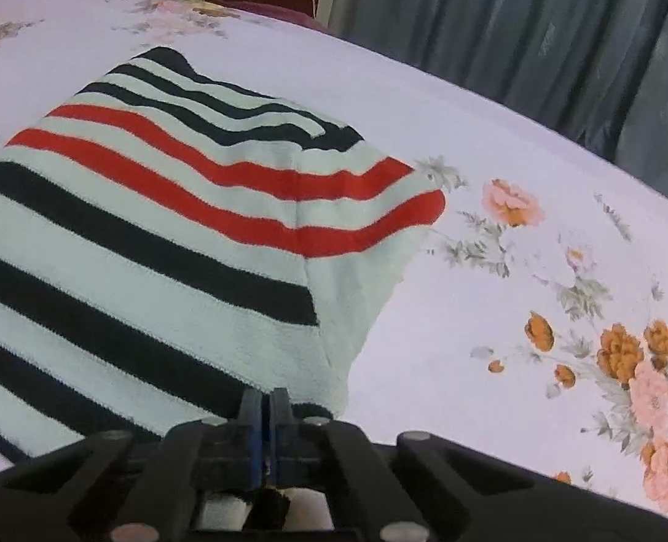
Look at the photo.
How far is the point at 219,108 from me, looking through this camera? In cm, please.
28.0 centimeters.

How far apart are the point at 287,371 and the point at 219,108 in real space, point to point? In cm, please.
19.8 centimeters.

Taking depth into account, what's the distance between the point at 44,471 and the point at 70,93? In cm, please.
36.1 centimeters.

